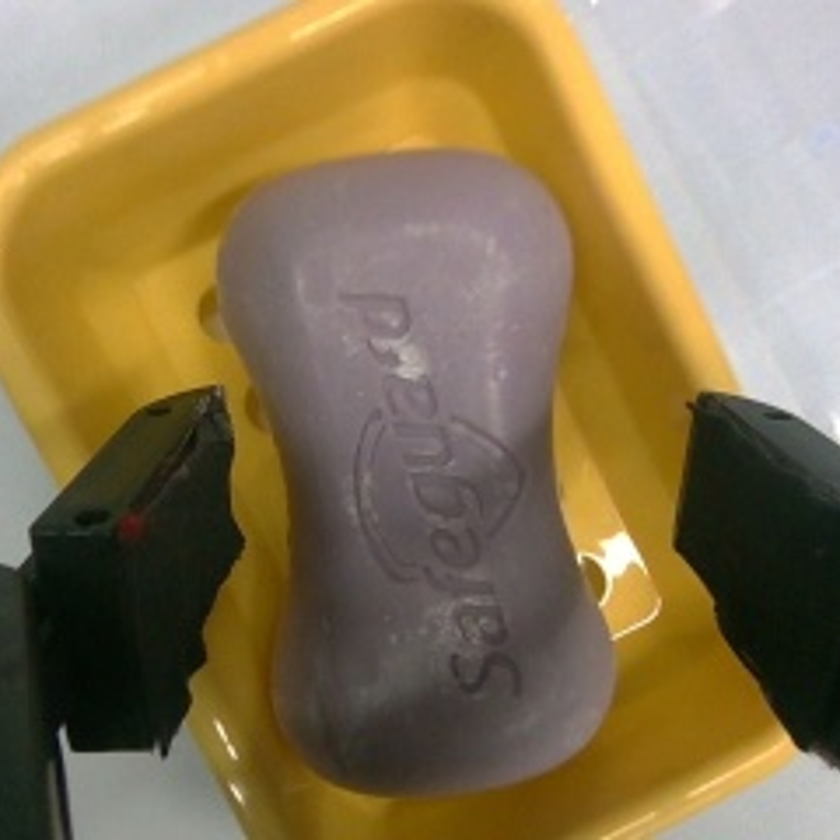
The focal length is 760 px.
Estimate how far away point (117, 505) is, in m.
0.07
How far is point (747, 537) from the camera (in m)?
0.08
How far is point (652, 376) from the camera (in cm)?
11.5
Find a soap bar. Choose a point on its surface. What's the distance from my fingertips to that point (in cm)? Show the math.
Where the fingertips would meet: at (453, 470), depth ≈ 11.4 cm
Soap bar: at (397, 257), depth ≈ 8.3 cm
Ahead = object depth − fingertip depth = 8.3 − 11.4 = -3.1 cm
Right of the fingertips ≈ -0.9 cm
Down from the fingertips ≈ -2.5 cm
Total distance = √(ahead² + right² + down²) = √((-3.1)² + (-0.9)² + (-2.5)²) = 4.1 cm
